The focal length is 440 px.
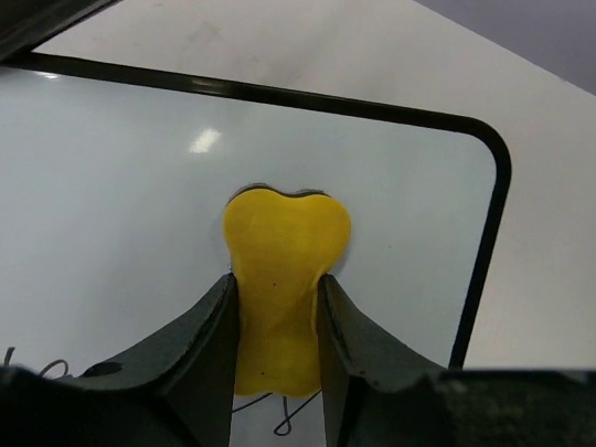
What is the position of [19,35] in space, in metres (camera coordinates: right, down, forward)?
(-0.078, -0.052, 0.121)

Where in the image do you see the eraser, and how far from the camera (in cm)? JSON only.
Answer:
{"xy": [285, 255], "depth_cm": 13.6}

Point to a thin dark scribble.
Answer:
(288, 413)

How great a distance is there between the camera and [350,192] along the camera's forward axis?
0.157 metres

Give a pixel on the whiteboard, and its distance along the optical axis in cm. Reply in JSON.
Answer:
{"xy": [112, 187], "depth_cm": 14.9}

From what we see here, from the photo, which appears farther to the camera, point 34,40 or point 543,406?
point 34,40

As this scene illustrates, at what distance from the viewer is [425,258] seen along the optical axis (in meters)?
0.165

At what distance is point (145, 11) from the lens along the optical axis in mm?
380

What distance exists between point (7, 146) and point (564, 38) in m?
0.515

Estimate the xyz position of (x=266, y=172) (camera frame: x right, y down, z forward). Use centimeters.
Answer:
(-1.1, -1.7, 15.0)

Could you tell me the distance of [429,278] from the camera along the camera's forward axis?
166 millimetres

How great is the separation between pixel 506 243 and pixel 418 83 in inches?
6.39

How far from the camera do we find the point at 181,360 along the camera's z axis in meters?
0.078

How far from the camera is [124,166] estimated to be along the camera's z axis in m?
0.148

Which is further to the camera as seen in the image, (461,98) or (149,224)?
(461,98)

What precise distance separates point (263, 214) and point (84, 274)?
73 mm

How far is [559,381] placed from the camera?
0.035m

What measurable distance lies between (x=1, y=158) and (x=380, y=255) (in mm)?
138

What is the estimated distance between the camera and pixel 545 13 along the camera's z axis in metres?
0.451

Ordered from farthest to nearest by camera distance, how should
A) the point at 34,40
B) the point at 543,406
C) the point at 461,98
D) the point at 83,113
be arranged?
1. the point at 461,98
2. the point at 83,113
3. the point at 34,40
4. the point at 543,406
